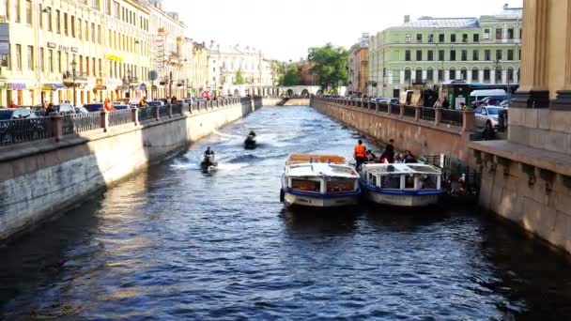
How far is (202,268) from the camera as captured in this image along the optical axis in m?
17.7

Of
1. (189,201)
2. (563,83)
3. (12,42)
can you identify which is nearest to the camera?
(563,83)

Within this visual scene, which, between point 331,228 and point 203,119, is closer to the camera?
point 331,228

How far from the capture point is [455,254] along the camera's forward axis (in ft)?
62.8

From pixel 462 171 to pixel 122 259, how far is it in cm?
1457

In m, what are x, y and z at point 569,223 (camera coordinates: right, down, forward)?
(6.95, 1.55, 17.53)

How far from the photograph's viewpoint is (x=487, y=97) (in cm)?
4812

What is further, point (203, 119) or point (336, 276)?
point (203, 119)

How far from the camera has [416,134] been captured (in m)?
40.5

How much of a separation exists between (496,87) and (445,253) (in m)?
40.7

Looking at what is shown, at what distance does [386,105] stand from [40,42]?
84.6 ft

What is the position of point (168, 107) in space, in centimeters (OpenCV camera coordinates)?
(-777, -353, 4759)

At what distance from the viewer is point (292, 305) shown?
48.9 ft

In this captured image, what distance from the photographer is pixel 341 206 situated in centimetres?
2520

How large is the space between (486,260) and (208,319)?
318 inches

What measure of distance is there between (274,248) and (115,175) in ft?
45.4

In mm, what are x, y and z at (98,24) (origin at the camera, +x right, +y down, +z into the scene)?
(-17823, -12909, 68125)

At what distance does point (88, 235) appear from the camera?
69.3ft

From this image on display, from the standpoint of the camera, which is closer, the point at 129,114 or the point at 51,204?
the point at 51,204

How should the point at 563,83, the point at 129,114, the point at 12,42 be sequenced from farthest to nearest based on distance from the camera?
1. the point at 12,42
2. the point at 129,114
3. the point at 563,83

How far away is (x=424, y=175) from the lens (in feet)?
83.9

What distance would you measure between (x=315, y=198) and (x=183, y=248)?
20.7 feet

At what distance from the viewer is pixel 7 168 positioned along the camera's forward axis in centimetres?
1966
